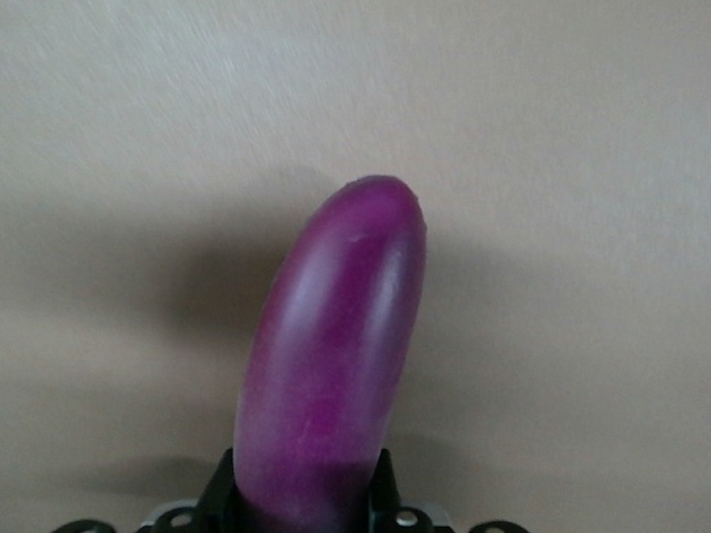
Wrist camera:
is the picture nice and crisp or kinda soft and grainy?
it's a bit soft and grainy, with blurry shadows on the pale background.

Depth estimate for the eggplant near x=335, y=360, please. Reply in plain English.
Around 4.3 in.

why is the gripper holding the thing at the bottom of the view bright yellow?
the gripper isn't yellow, it's mostly black.

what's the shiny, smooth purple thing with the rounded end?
an eggplant

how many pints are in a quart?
two pints

